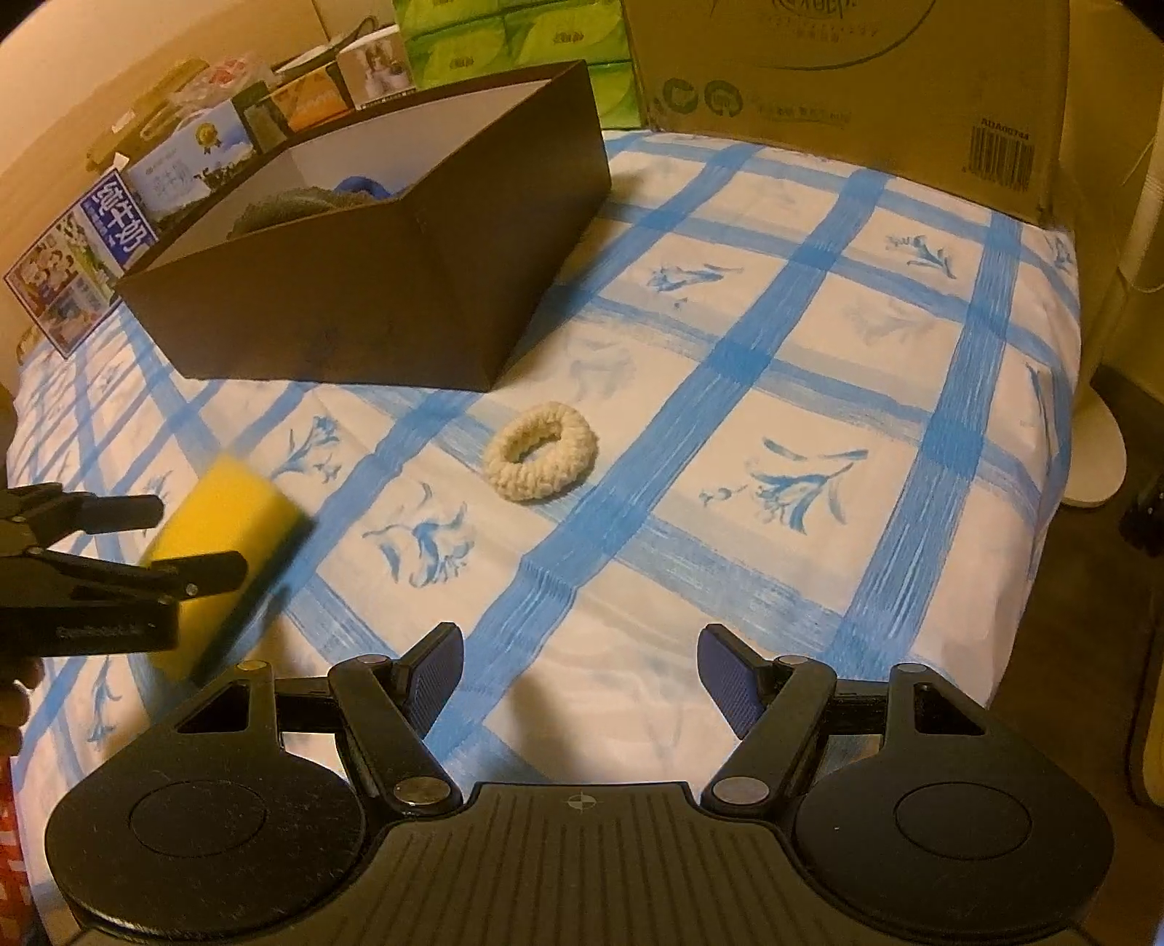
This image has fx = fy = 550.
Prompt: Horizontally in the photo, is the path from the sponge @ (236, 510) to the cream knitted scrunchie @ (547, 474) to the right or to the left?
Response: right

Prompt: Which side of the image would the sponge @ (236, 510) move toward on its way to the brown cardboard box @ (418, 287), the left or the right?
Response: right

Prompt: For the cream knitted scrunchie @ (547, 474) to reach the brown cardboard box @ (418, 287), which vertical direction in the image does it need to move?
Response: up

